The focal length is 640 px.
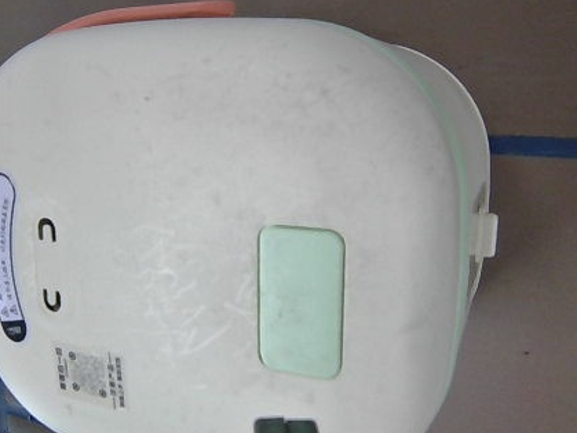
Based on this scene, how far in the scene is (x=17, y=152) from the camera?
0.706 ft

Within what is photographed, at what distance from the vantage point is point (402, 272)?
18.0 cm

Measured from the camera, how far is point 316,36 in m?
0.184

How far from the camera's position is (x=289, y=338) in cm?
18.8

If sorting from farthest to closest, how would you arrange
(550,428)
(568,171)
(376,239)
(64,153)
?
(550,428) → (568,171) → (64,153) → (376,239)

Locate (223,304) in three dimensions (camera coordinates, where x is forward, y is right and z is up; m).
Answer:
(0.193, -0.020, -0.027)

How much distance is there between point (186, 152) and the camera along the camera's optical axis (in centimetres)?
18.9

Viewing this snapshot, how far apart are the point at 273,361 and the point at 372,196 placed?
5.8 cm

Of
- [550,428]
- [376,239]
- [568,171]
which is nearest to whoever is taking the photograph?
[376,239]

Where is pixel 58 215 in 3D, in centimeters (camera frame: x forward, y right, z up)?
(21.2, -7.8, 0.0)

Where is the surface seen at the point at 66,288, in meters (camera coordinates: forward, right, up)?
(0.217, -0.077, -0.025)

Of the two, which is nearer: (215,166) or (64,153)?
(215,166)

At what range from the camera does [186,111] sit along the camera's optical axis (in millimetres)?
188

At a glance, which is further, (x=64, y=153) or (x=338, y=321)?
(x=64, y=153)

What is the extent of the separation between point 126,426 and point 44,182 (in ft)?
0.295

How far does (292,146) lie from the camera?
179mm

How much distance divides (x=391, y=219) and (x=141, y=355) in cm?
9.5

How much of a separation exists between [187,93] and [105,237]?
0.056 metres

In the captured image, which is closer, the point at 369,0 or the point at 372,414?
the point at 372,414

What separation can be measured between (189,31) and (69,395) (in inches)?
5.32

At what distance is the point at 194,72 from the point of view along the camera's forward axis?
7.39 inches

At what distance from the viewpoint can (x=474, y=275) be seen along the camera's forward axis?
267mm

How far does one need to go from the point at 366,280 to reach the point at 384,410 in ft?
0.133
